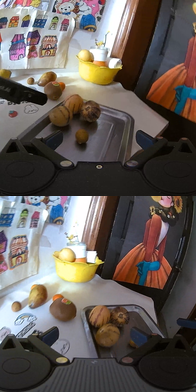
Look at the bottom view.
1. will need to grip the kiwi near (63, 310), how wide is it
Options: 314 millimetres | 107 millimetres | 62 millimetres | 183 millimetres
62 millimetres
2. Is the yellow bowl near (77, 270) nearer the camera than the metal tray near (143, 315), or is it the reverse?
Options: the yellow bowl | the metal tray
the metal tray
